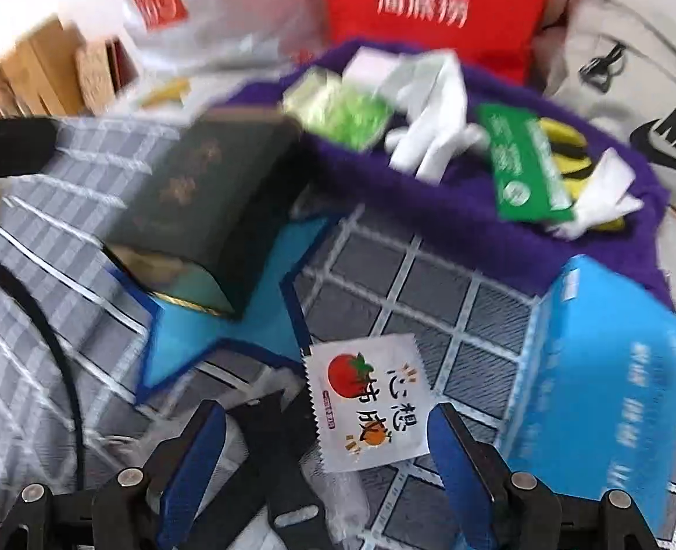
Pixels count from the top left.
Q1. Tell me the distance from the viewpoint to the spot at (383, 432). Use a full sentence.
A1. The spot at (383, 432) appears at a camera distance of 152 millimetres.

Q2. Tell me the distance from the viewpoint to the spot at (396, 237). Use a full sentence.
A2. The spot at (396, 237) appears at a camera distance of 222 millimetres.

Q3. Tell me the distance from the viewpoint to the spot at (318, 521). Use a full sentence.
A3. The spot at (318, 521) appears at a camera distance of 136 millimetres.

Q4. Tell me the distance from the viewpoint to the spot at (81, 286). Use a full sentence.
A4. The spot at (81, 286) appears at a camera distance of 211 millimetres.

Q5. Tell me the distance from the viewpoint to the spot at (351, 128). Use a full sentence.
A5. The spot at (351, 128) appears at a camera distance of 246 millimetres.

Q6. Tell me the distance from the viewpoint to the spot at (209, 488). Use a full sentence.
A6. The spot at (209, 488) appears at a camera distance of 143 millimetres.

